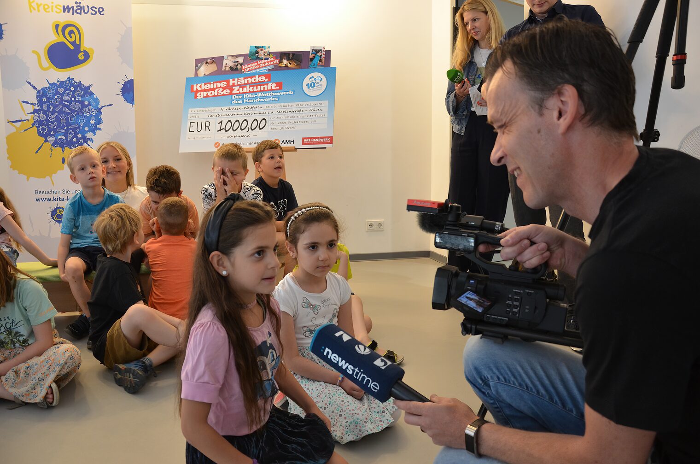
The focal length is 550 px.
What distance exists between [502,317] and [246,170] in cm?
259

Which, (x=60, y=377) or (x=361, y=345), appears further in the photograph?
(x=60, y=377)

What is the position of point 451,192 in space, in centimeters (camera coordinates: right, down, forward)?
(58, -23, 317)

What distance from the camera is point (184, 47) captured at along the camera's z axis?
4.55 metres

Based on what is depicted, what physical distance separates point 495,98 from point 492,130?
1.99m

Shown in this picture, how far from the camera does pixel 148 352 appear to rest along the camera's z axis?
2.51 m

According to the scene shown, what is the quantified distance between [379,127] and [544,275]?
150 inches

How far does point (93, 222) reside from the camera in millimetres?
3156

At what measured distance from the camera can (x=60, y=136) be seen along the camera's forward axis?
4.22 meters

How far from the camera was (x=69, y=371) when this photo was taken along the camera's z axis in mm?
2258

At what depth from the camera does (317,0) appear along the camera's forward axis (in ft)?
15.2

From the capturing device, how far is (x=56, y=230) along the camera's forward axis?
425 cm

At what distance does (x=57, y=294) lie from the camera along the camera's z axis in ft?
10.2

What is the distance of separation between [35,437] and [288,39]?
3.64 meters

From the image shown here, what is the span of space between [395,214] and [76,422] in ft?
11.1

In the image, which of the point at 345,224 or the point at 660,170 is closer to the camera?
the point at 660,170

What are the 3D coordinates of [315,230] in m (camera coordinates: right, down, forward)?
(-0.13, -0.01, 2.02)

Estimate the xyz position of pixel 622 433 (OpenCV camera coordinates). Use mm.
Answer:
(383, 283, 773)

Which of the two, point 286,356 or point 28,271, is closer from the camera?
point 286,356

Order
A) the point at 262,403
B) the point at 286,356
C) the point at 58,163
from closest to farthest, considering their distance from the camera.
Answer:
the point at 262,403
the point at 286,356
the point at 58,163

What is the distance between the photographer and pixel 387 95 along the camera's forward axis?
482 centimetres

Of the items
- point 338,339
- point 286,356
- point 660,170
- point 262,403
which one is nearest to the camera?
point 660,170

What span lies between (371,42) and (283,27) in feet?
2.47
